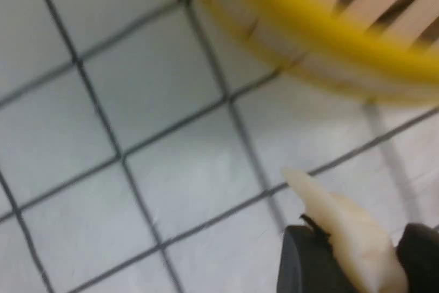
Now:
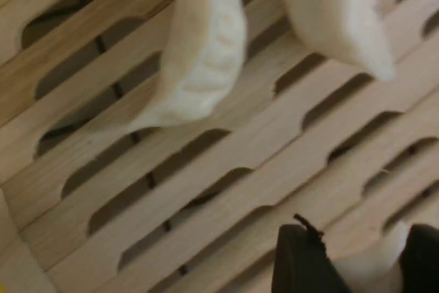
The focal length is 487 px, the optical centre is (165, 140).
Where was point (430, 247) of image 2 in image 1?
on the gripper
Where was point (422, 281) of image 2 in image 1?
on the gripper
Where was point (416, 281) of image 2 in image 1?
on the gripper
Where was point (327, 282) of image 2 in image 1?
on the gripper
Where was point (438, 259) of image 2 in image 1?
on the gripper
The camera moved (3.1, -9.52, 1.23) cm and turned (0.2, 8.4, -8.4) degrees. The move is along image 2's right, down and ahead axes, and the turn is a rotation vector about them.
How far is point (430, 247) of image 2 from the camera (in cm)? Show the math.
Match in image 1: it moves with the camera, so can't triangulate
Depth by eye ≈ 10.4 cm
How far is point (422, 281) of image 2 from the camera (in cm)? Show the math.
Match in image 1: it moves with the camera, so can't triangulate
Depth by eye ≈ 10.2 cm
